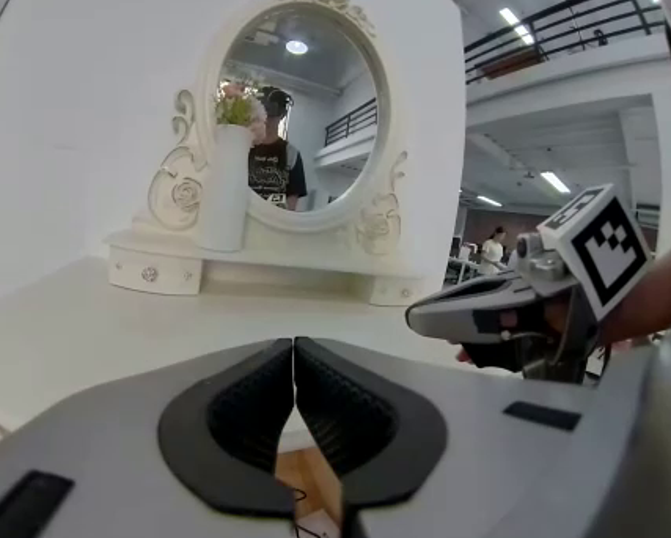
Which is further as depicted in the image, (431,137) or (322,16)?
(431,137)

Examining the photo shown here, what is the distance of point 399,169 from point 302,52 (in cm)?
42.4

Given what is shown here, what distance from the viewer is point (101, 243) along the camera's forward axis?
376 mm

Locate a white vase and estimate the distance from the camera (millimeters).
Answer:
(220, 186), 378 millimeters

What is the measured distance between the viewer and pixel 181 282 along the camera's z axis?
0.374 metres

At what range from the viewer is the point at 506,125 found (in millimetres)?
2509

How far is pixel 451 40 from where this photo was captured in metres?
0.675

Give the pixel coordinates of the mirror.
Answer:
[300,115]

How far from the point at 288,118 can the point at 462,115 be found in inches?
28.32

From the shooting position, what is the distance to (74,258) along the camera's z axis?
1.166 feet

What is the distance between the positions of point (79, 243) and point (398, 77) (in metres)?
0.969

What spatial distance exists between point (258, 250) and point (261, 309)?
0.134 metres

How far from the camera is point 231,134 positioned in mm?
356

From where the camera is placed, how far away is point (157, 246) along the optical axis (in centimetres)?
34.4

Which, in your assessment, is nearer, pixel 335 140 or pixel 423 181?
pixel 335 140

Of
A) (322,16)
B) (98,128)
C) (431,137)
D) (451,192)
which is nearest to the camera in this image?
(98,128)

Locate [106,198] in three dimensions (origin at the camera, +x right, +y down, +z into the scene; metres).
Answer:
(-0.496, -0.136, 0.356)

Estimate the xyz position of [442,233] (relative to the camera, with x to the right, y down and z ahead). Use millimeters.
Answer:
(385, -118, 831)

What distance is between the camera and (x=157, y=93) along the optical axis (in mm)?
334
